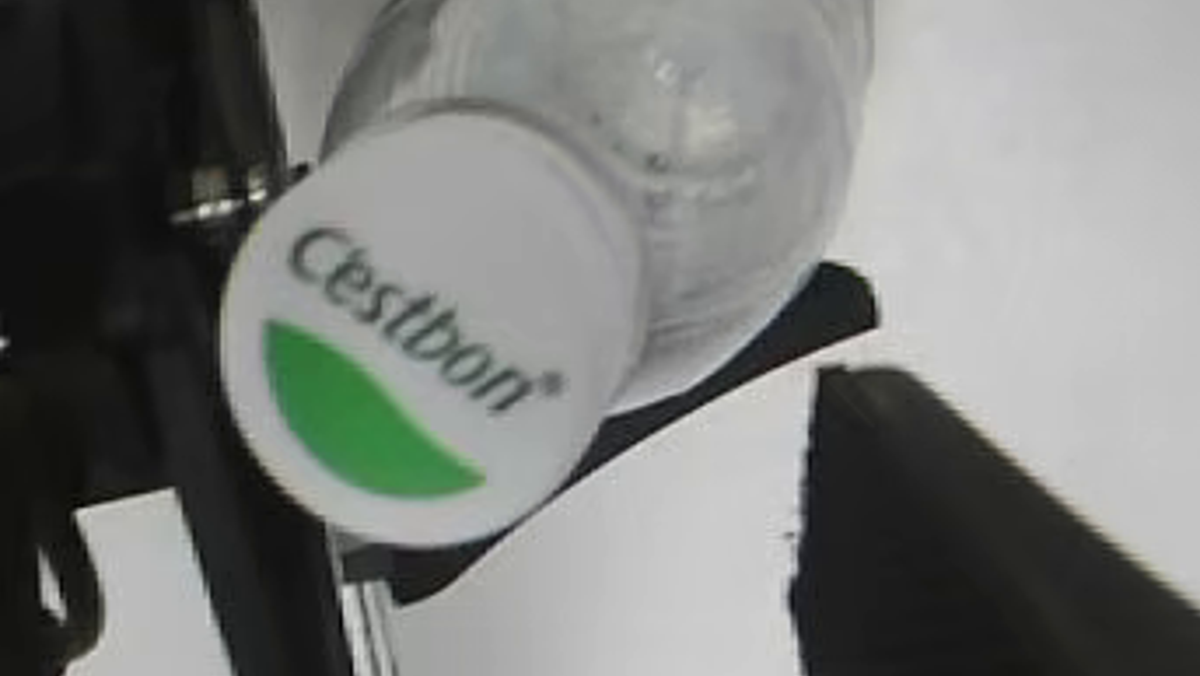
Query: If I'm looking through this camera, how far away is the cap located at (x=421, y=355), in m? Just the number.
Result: 0.133
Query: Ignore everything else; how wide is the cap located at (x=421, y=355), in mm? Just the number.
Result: 36
